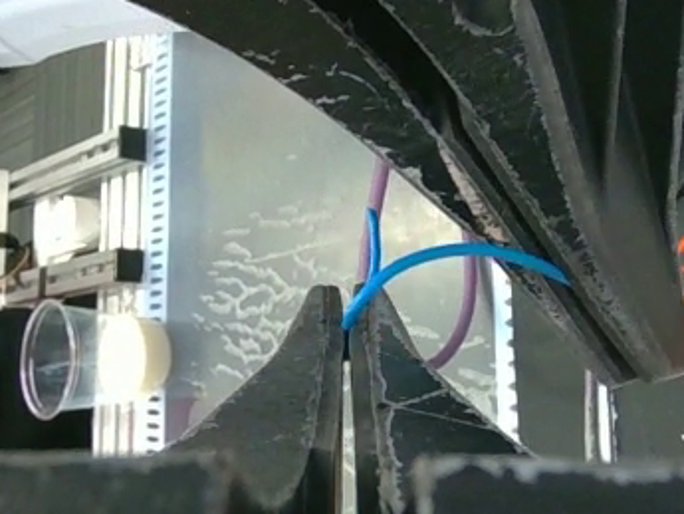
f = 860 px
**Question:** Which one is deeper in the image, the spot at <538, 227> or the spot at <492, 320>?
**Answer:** the spot at <492, 320>

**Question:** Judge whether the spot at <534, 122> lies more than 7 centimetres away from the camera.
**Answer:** yes

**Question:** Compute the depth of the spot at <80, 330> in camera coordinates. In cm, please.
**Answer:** around 67.9 centimetres

